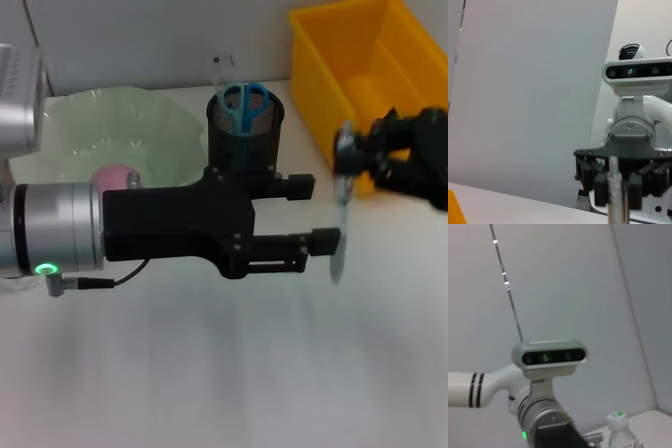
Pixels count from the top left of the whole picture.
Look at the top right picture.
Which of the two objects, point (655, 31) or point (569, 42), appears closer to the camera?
point (569, 42)

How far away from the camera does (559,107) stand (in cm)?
77.9

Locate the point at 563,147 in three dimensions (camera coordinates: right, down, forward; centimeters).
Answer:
(1.0, 10.1, 80.0)

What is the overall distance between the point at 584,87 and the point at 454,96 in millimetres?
340

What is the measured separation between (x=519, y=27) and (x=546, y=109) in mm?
225

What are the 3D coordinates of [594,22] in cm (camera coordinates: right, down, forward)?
(9.1, -23.7, 75.6)

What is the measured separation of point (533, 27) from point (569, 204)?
0.504 meters

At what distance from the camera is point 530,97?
0.766 metres

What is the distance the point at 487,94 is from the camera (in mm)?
752

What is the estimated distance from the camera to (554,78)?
0.765 meters

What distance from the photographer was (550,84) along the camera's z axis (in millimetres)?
766

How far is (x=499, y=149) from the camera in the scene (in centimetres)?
78.0

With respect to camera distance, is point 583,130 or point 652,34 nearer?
point 583,130

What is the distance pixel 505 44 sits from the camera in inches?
28.98

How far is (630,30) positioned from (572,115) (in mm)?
1902

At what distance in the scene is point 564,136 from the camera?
794 millimetres
